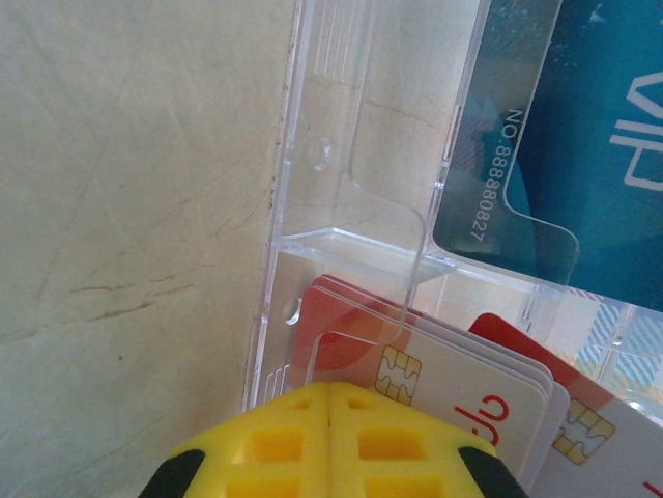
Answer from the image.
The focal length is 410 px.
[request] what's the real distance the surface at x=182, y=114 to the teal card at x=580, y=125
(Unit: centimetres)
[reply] I'd say 8 cm.
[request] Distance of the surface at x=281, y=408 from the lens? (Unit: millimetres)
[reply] Roughly 77 mm from the viewpoint.
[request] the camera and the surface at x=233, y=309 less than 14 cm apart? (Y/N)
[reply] Y
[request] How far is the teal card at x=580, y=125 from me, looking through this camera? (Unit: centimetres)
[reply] Roughly 8 cm.
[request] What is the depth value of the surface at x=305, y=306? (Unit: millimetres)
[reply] Maybe 93 mm.
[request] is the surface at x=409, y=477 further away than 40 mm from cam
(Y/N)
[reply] Y
